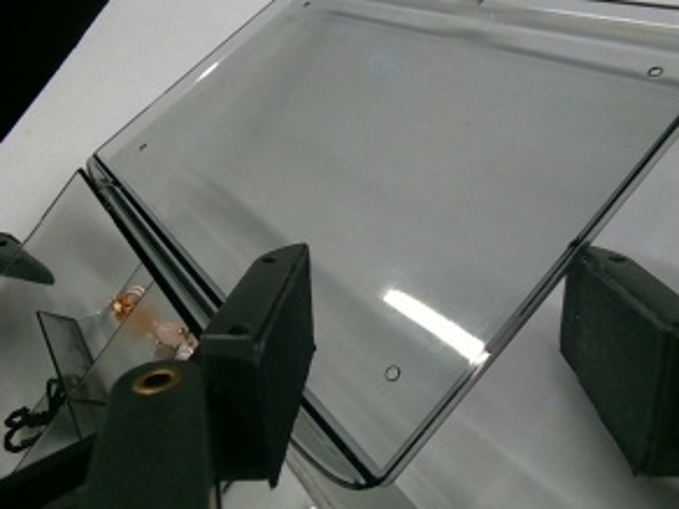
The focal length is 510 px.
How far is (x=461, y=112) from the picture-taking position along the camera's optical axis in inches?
6.41

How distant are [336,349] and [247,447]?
0.076 metres

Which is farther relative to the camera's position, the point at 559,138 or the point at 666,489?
the point at 559,138

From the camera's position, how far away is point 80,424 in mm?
172

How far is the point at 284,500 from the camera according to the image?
0.435ft

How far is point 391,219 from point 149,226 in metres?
0.073

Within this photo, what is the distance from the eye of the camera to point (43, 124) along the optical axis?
409mm

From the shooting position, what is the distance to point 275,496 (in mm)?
136

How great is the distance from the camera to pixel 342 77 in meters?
0.209

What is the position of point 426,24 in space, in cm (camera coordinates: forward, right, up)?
(19.3, 3.4, 9.0)

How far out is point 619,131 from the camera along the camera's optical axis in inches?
4.99

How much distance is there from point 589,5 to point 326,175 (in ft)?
0.341

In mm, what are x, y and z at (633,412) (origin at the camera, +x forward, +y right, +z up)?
(68, 42, -23)

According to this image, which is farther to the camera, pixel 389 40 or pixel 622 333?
pixel 389 40

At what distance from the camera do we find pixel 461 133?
0.521 feet

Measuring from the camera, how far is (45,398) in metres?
0.230

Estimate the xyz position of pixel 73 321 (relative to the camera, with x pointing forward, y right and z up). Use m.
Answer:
(0.227, -0.111, -0.028)

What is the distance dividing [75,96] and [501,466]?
0.402 m

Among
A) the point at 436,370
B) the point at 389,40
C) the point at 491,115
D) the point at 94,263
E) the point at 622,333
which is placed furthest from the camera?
the point at 94,263

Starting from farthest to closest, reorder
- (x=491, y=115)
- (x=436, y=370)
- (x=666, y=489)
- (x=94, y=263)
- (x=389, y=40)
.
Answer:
(x=94, y=263) → (x=389, y=40) → (x=491, y=115) → (x=436, y=370) → (x=666, y=489)

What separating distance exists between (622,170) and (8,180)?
421 millimetres

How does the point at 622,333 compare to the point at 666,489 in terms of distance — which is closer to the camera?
the point at 622,333

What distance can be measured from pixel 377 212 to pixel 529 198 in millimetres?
50
